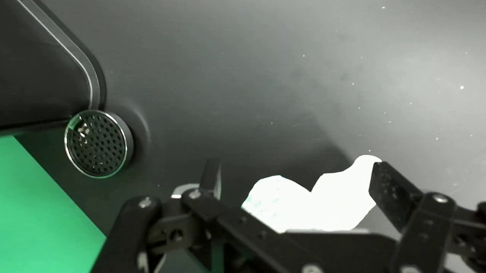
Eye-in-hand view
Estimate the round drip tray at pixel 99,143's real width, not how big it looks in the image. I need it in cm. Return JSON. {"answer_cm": 8.9}
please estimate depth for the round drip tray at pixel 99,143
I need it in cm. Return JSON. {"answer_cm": 35.9}
